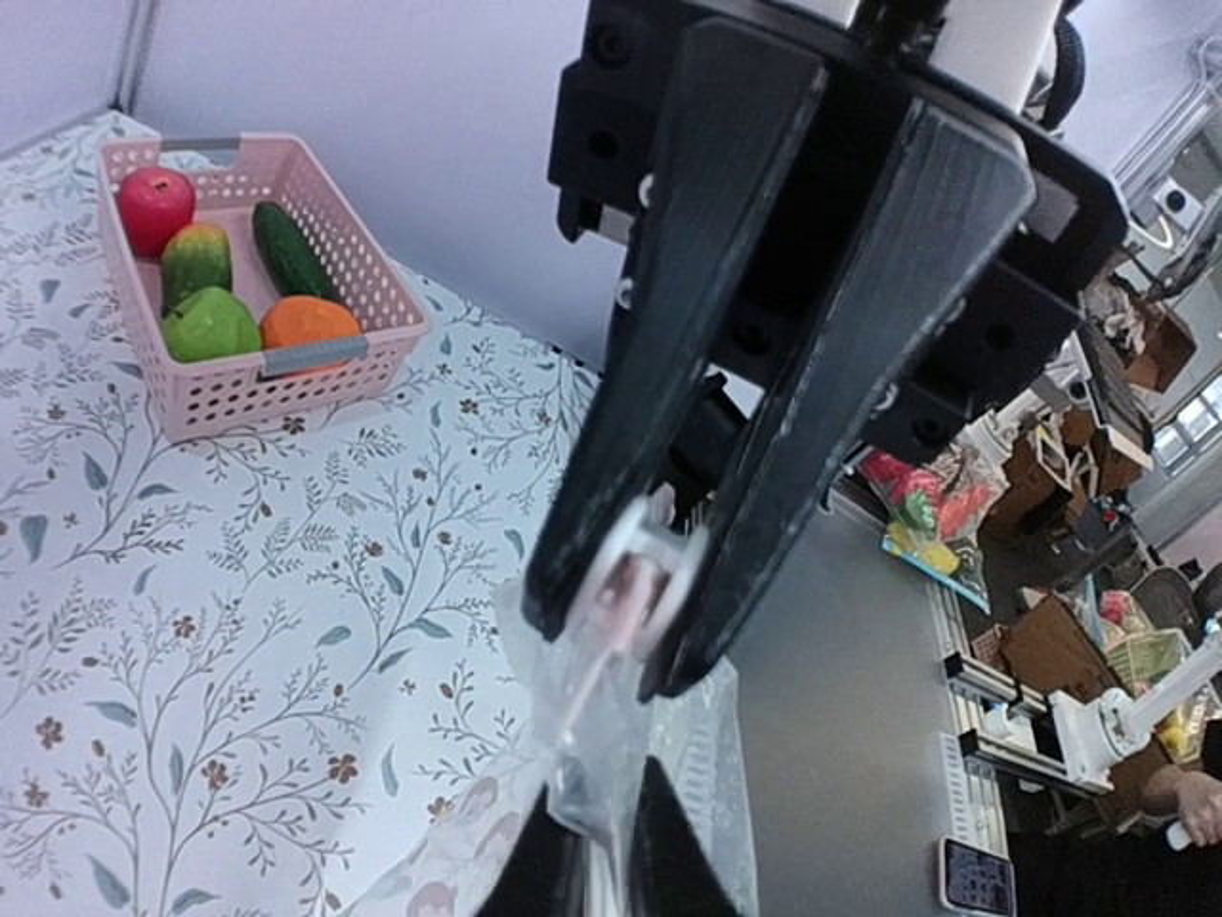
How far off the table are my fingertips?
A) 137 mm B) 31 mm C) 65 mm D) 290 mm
D
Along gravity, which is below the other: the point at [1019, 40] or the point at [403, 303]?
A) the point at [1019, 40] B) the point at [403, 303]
B
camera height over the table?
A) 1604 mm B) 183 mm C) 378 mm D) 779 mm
C
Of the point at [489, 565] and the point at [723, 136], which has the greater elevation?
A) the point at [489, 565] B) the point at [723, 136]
B
